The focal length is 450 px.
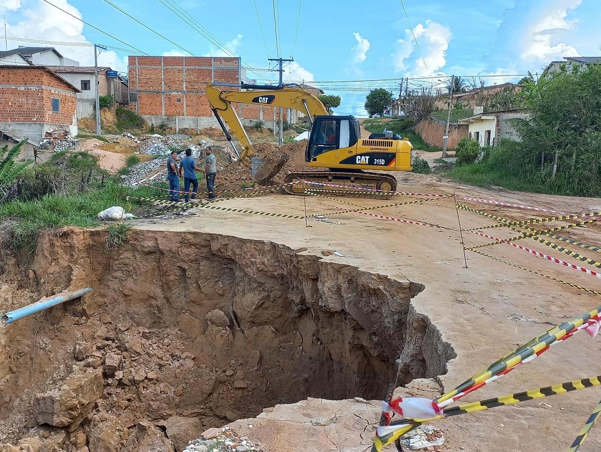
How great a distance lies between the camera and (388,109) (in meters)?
58.3

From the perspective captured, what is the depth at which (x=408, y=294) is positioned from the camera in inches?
220

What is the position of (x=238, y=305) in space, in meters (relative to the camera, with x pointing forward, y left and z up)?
(7.57, 1.03, -1.32)

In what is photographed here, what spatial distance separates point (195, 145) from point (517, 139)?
17.3 m

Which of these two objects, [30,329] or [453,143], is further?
[453,143]

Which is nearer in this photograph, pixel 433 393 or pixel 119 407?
pixel 433 393

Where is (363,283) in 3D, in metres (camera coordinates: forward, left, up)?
(5.96, -0.83, -0.76)

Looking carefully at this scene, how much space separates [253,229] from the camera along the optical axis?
26.8 ft

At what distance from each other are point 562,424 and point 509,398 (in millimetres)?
1174

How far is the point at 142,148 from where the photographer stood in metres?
25.0

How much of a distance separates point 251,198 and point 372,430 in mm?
10171

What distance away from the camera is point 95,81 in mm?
31281

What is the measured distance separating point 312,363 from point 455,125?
29.8 m

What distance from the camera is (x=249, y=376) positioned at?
7.27 m

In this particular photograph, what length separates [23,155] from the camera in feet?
74.9

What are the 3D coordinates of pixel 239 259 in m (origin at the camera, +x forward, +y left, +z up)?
(7.46, 1.01, -0.55)

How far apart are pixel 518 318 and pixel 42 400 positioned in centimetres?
624

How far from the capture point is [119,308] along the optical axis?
802 cm

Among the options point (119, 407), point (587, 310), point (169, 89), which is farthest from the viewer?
point (169, 89)

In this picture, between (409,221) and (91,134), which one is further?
(91,134)

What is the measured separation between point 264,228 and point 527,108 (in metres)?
15.0

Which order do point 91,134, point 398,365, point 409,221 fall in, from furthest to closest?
point 91,134 > point 409,221 > point 398,365

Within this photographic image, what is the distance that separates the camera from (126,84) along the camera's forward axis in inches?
1516
